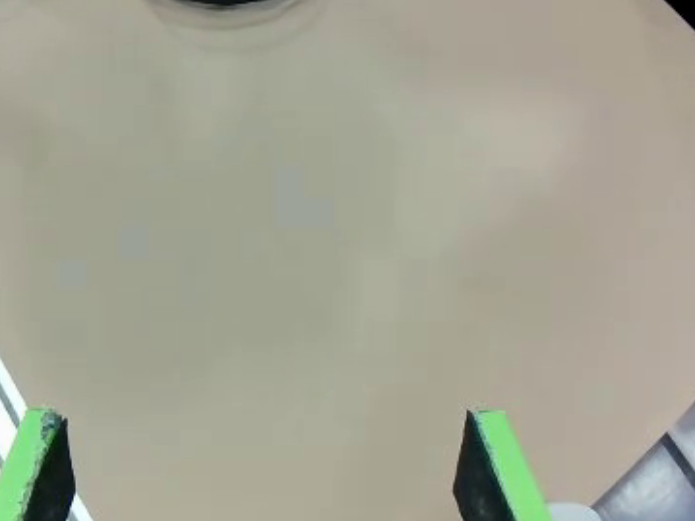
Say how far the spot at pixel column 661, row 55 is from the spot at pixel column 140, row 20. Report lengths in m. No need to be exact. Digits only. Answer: 0.42
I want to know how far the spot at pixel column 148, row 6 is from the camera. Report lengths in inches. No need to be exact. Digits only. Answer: 20
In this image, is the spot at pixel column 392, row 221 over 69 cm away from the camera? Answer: No
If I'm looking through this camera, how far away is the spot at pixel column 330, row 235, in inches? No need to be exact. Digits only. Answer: 18
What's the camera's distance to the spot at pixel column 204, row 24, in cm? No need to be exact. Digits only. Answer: 50
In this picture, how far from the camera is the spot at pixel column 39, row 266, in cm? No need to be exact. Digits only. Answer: 42
